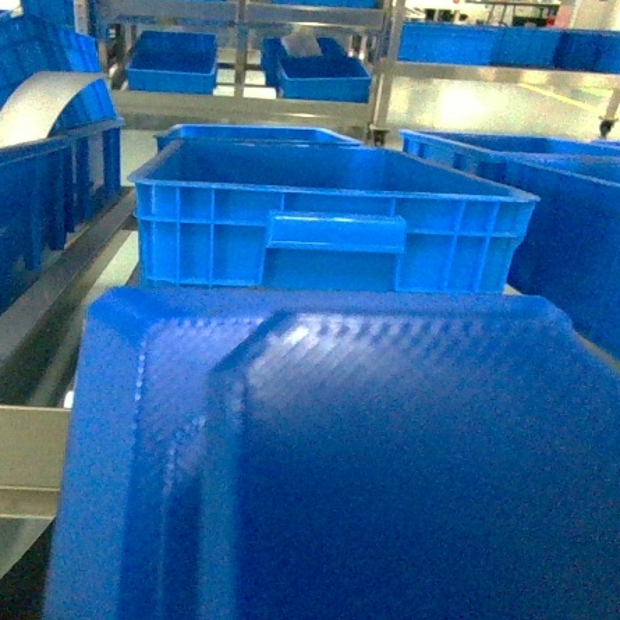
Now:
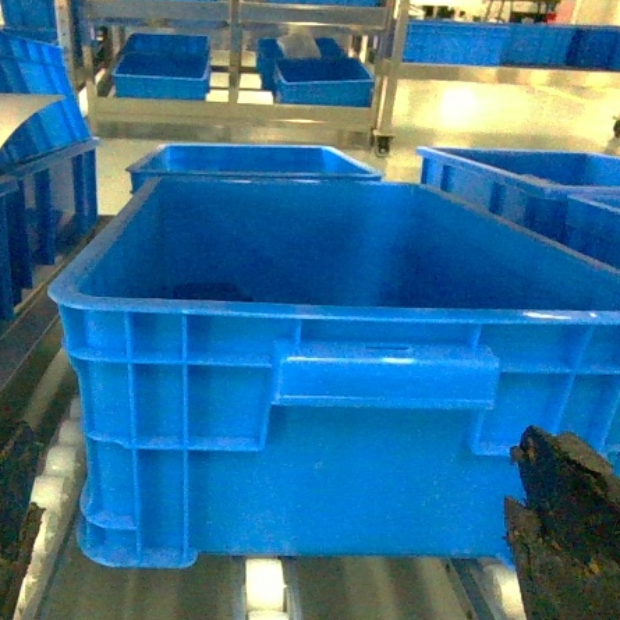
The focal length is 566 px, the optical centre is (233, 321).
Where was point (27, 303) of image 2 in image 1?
[72, 242]
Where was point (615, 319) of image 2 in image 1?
[478, 198]
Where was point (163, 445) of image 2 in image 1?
[196, 281]
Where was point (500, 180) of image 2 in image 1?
[460, 150]
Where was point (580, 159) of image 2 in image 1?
[538, 141]
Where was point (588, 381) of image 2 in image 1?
[468, 243]
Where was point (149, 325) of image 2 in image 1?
[191, 198]
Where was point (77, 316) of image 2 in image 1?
[146, 192]
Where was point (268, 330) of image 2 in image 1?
[264, 202]
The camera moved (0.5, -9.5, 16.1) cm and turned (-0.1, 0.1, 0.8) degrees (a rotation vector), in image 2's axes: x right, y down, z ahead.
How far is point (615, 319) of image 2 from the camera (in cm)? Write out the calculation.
Same point in image 1: (478, 198)
Lens distortion: small
Corrected for the turn = (478, 198) rotated by (0.1, -0.1, -0.8) degrees = (475, 194)
Disparity in x = 475 − 615 = -140 px
Pixels from centre = 475 − 233 = 242 px
Depth = (focal length × move right − pixels from centre × move ahead) / disparity = (566 × 0.5 − 242 × 16.1) / (-140) = (283 − 3896.2) / (-140) = -3613.2 / (-140) = 25.8 cm
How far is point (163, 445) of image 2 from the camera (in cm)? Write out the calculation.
Same point in image 1: (196, 281)
Lens distortion: small
Corrected for the turn = (196, 281) rotated by (0.1, -0.1, -0.8) degrees = (194, 281)
Disparity in y = 281 − 445 = -164 px
Pixels from centre = 281 − 321 = -40 px
Depth = (focal length × move down − pixels from centre × move ahead) / disparity = (566 × (-9.5) − (-40) × 16.1) / (-164) = (-5377 − (-644)) / (-164) = -4733 / (-164) = 28.9 cm
